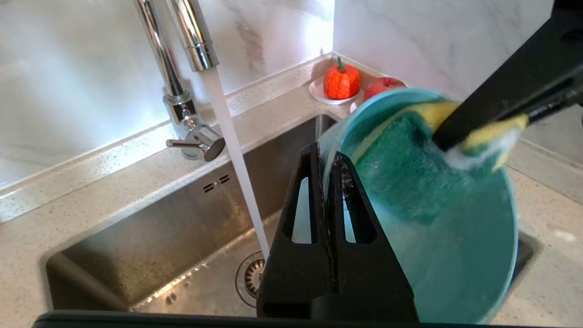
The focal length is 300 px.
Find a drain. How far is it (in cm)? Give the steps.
Pixel: (249, 271)
Edge pixels: (243, 300), (254, 252)
Size in the image = √((254 - 243)² + (300 - 252)²) = 49 px
Real size ≈ 9.4 cm
Depth = focal length · real size / size in the image = 300 · 9.4 / 49 = 57.6 cm
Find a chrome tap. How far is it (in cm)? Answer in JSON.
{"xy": [201, 141], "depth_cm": 43.3}
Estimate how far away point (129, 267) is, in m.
0.49
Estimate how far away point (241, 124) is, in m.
0.57
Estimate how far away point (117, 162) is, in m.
0.49
